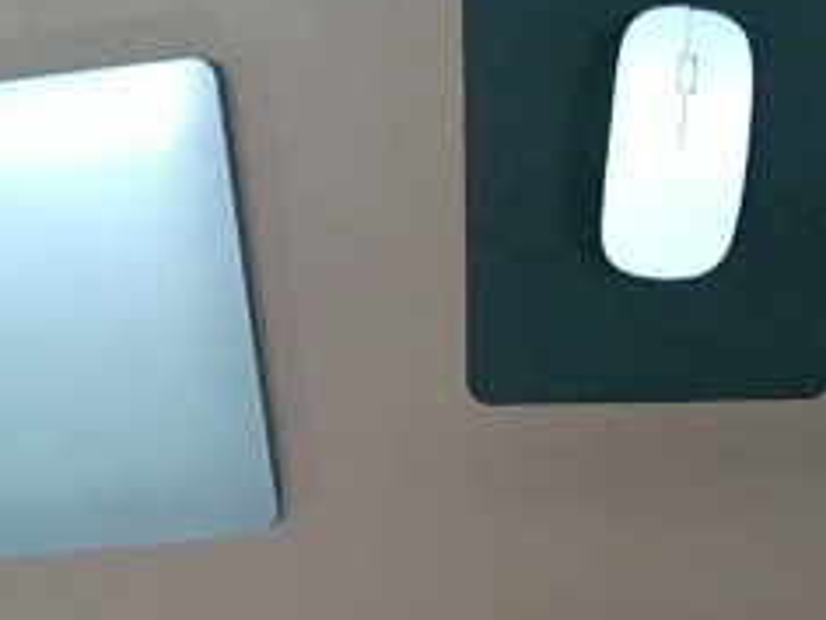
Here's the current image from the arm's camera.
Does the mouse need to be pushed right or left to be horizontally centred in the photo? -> Left.
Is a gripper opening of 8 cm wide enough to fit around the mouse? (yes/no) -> Yes.
